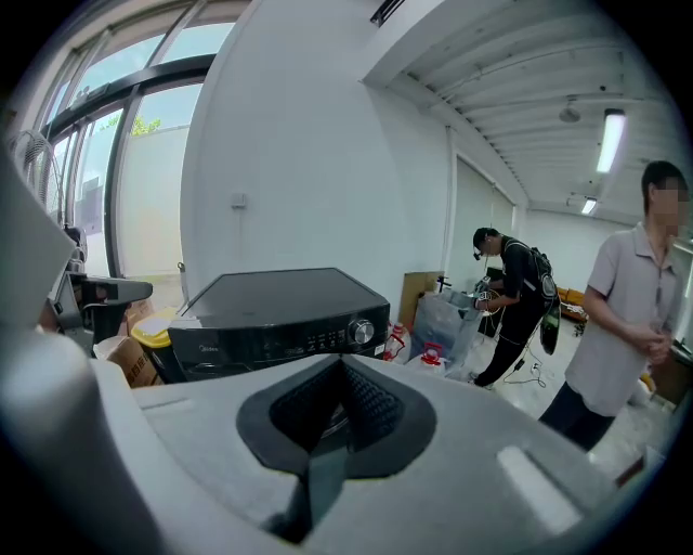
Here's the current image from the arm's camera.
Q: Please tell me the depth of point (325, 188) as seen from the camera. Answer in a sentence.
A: I'd say 1.010m.
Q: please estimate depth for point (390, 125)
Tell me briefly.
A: Approximately 1.056m.
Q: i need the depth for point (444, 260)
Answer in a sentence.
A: The camera is 1.685m from point (444, 260).
